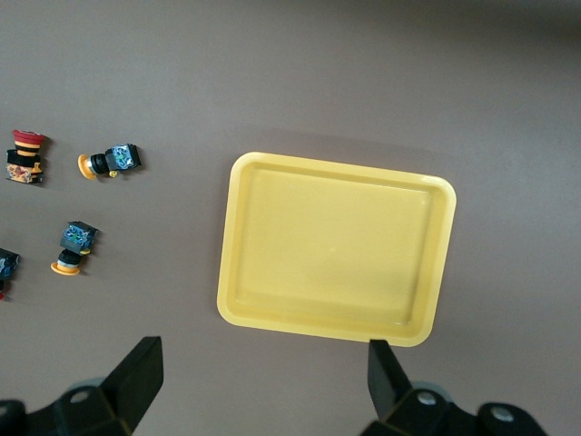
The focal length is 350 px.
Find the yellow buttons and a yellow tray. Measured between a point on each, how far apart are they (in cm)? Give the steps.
Yellow buttons: at (73, 246), depth ≈ 52.5 cm
Yellow tray: at (336, 167), depth ≈ 51.2 cm
Gap in the image plane ≈ 41.0 cm
Depth gap = 52.5 - 51.2 = 1.3 cm
Total distance = √(gap in the image plane² + depth gap²) = √(41.0² + 1.3²) = 41.0 cm
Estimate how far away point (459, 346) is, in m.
0.568
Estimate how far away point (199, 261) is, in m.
0.557
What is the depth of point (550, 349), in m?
0.567
